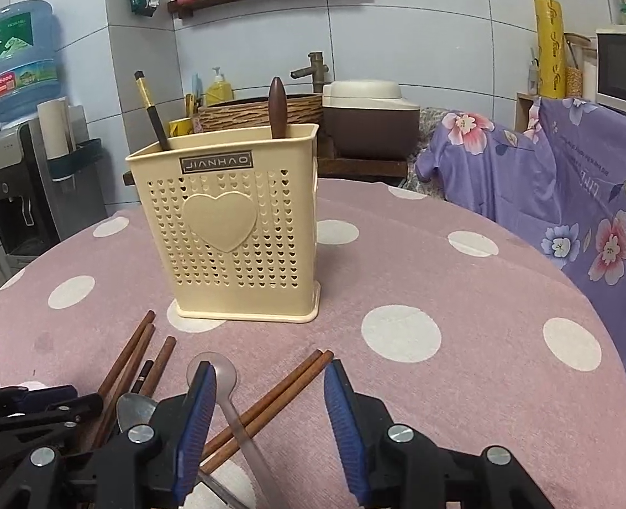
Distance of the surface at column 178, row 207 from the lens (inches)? about 9.5 inches
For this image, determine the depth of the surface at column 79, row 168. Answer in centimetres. about 76.8 centimetres
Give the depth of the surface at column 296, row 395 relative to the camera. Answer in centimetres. about 22.0 centimetres
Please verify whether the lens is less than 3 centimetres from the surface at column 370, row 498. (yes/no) no
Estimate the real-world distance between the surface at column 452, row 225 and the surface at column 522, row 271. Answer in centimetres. about 12.8 centimetres
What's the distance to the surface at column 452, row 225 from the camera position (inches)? about 17.6 inches
